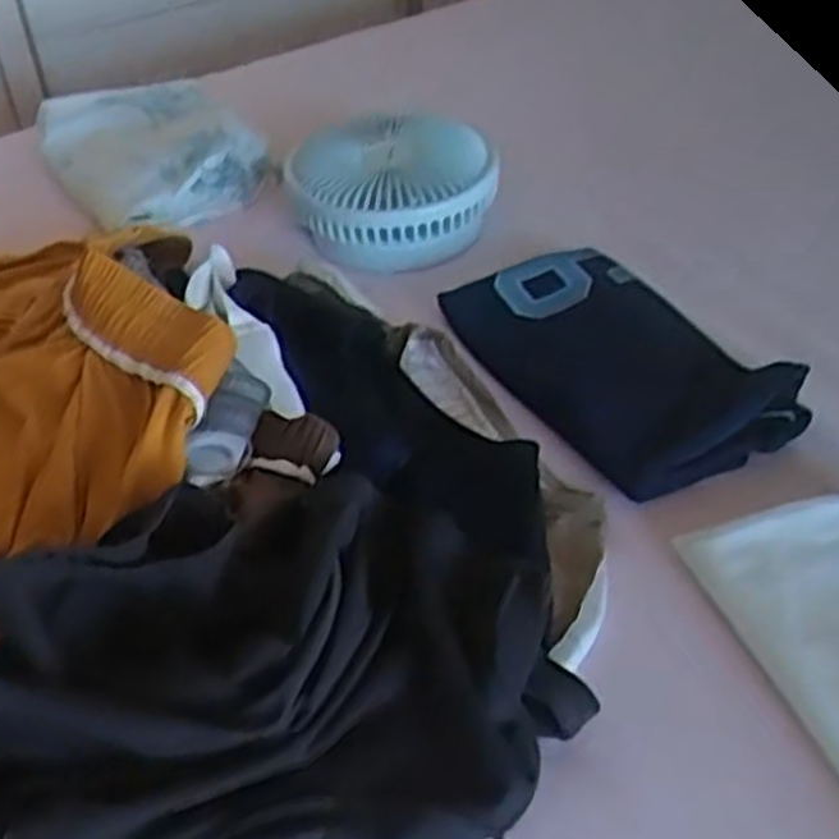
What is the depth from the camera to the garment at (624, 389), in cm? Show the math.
Edge pixels: (468, 283), (773, 451)
Physical size across the line of sight ≈ 25.2 cm
Size in the image = √((773 − 468)² + (451 − 283)²) = 348 px
Focal length ≈ 990 px
Depth = focal length × physical size ÷ size in the image = 990 × 25.2 ÷ 348 = 71.7 cm
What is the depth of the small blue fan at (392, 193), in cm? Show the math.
Edge pixels: (283, 182), (498, 182)
Physical size across the line of sight ≈ 19.6 cm
Size in the image = 498 − 283 = 215 px
Depth = focal length × physical size ÷ size in the image = 990 × 19.6 ÷ 215 = 90.3 cm
